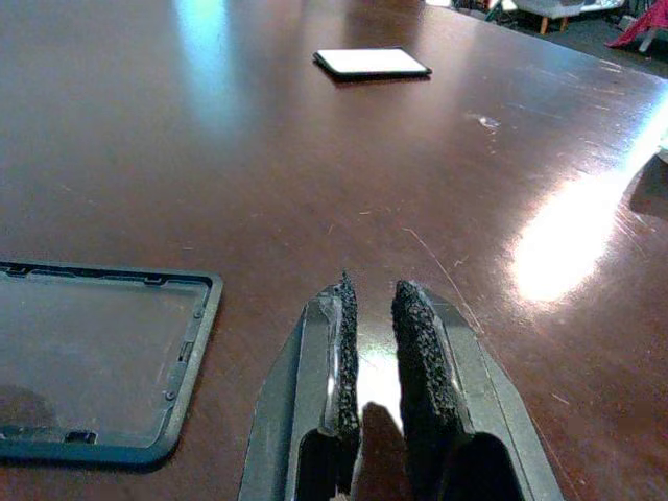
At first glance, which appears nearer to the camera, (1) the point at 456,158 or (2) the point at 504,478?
(2) the point at 504,478

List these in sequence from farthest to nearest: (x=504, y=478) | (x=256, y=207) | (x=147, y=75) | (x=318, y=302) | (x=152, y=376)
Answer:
(x=147, y=75) → (x=256, y=207) → (x=152, y=376) → (x=318, y=302) → (x=504, y=478)

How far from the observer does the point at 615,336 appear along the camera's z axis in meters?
0.152

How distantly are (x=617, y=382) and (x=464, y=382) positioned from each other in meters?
0.096

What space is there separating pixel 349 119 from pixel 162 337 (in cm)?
18.9

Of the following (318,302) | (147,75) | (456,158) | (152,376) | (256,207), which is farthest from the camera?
(147,75)

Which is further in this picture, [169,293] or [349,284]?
[169,293]

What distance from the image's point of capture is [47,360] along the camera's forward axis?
0.125m

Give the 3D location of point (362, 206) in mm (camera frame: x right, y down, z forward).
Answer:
(13, -19, 200)

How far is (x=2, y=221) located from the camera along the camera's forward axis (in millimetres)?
168

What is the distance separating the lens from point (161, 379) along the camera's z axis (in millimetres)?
123

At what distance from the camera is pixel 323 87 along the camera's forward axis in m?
0.312

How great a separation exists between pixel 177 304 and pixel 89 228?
58 millimetres

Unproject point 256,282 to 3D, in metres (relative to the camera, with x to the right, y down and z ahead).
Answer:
(-0.029, 0.014, 0.156)

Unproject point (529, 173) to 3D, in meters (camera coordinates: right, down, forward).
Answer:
(0.111, -0.041, 0.239)

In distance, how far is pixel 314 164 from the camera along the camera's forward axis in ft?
0.737

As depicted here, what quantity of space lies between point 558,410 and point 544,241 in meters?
0.087

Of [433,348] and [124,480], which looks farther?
[124,480]

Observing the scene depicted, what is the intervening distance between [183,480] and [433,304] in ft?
0.245

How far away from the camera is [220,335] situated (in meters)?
0.137

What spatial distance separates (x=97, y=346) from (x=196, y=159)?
11.6 cm

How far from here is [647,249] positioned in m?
0.194

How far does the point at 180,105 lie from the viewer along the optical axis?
26.4 centimetres
